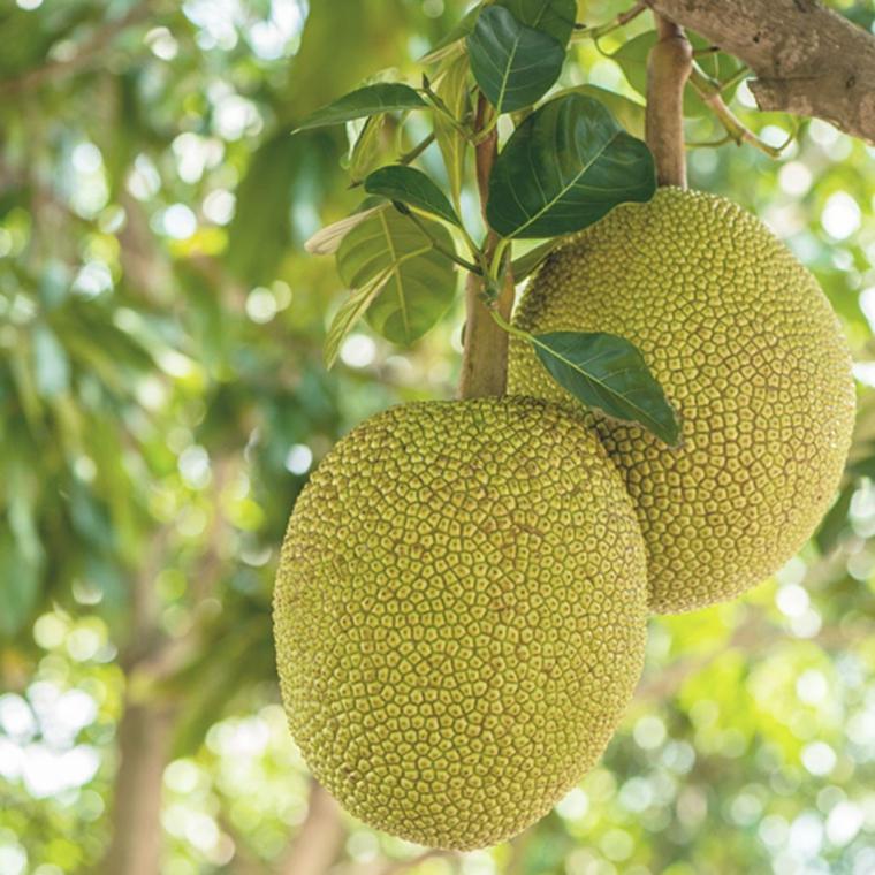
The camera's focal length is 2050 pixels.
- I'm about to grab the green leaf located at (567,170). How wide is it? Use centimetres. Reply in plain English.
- About 9 centimeters, judging by the image.
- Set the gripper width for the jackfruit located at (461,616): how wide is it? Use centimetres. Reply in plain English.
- About 25 centimeters.
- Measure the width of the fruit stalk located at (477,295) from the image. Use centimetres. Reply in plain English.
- About 3 centimeters, judging by the image.
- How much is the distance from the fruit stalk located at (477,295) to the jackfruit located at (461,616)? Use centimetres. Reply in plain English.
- My estimate is 27 centimeters.
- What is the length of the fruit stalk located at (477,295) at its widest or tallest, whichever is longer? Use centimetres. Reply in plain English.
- Around 22 centimeters, longest side.
